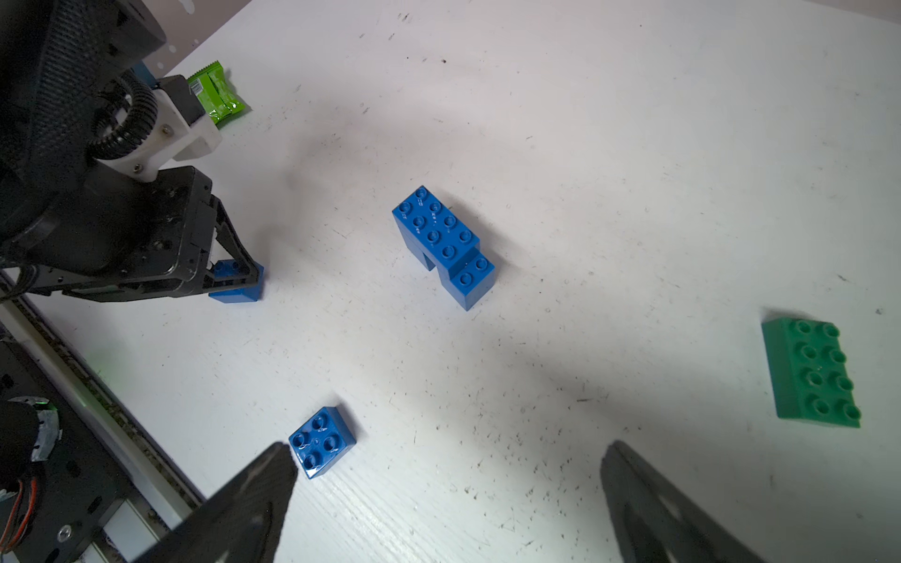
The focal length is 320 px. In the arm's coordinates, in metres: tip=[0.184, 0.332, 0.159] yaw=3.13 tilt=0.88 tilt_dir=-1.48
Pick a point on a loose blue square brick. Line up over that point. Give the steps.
Loose blue square brick: pixel (321, 442)
Where the gripper would land: (474, 440)
Offset right in the picture ≈ -0.106 m
Offset up in the picture ≈ -0.002 m
Picture right, in the arm's axes = (cos(yaw), sin(yaw)) = (cos(3.13), sin(3.13)) = (-1.000, 0.012)
Picture up, in the arm's axes = (-sin(yaw), cos(yaw)) = (-0.012, -1.000)
Move = offset right · picture right + offset up · picture up = -0.106 · (-1.000, 0.012) + (-0.002) · (-0.012, -1.000) = (0.106, 0.001) m
Goal = tip + move = (0.184, 0.332) + (0.106, 0.001) = (0.290, 0.333) m
Length of the move = √(0.106² + 0.001²) = 0.106 m
Lined up already (within 0.02 m)? 0.106 ≥ 0.02, so no
